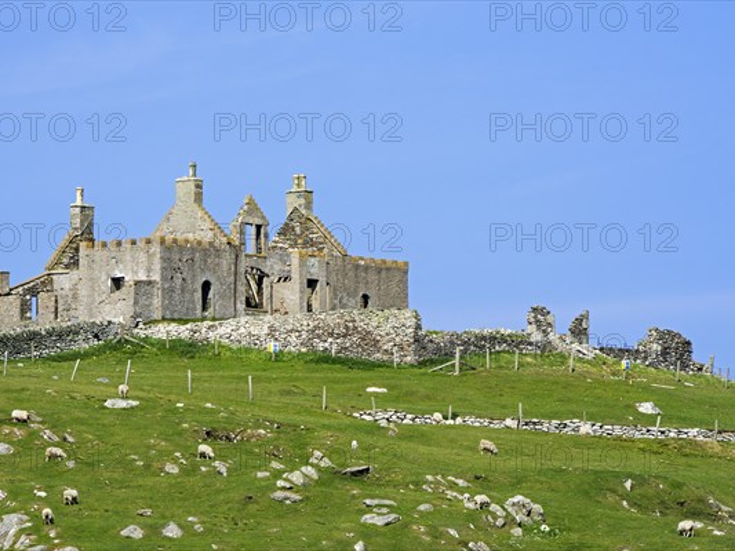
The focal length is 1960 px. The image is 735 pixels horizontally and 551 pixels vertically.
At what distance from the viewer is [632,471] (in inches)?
2806

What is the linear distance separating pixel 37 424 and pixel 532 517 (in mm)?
16941

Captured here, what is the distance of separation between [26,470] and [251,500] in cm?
764

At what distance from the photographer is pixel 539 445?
7607 centimetres

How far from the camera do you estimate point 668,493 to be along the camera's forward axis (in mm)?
69166

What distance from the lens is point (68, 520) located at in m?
56.7

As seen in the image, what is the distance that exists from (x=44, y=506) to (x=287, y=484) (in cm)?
798

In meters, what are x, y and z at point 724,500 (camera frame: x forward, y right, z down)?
(69.75, 12.68, 8.00)

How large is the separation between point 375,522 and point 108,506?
315 inches

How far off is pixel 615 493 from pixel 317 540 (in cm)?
1521

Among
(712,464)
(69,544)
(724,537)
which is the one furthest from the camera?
(712,464)

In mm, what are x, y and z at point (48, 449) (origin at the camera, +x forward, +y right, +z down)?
(63311, -10296, 5639)

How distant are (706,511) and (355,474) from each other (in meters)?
12.8

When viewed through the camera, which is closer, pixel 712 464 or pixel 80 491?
pixel 80 491

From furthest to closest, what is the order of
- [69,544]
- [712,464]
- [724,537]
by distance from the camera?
[712,464], [724,537], [69,544]

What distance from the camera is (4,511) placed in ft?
188

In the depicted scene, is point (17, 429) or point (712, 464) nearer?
point (17, 429)

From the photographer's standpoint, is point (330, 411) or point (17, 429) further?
point (330, 411)

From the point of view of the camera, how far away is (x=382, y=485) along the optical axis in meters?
64.2

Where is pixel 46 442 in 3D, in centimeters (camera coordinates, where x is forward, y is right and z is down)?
(6453, -1059, 552)

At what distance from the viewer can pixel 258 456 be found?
6572 cm

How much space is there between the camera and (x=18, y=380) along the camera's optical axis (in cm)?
7675

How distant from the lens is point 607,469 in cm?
7159
